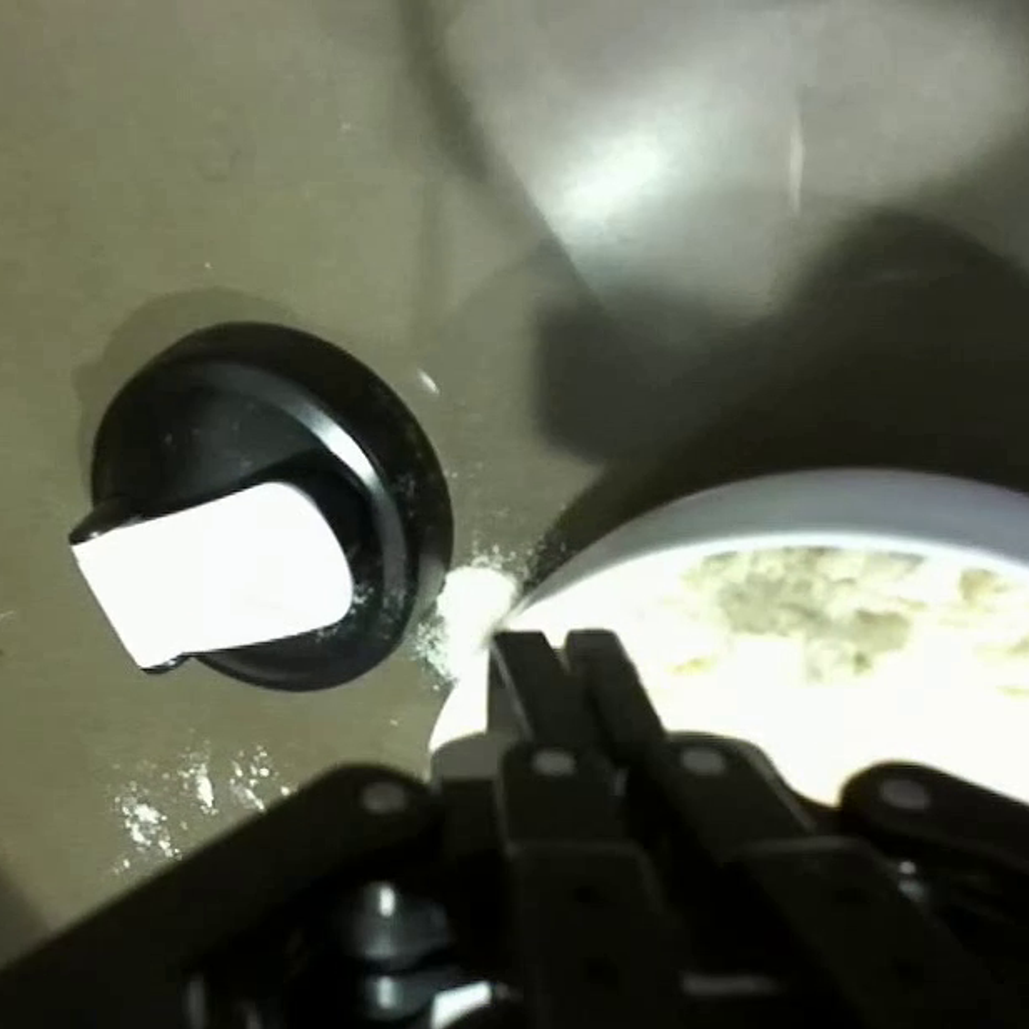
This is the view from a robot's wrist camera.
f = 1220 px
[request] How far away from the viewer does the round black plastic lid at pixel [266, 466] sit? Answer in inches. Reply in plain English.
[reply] From the viewpoint of this photo, the round black plastic lid at pixel [266, 466] is 10.9 in away.
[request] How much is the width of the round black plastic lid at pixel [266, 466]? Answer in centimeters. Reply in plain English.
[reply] The physical width of the round black plastic lid at pixel [266, 466] comes out to 9.2 cm.
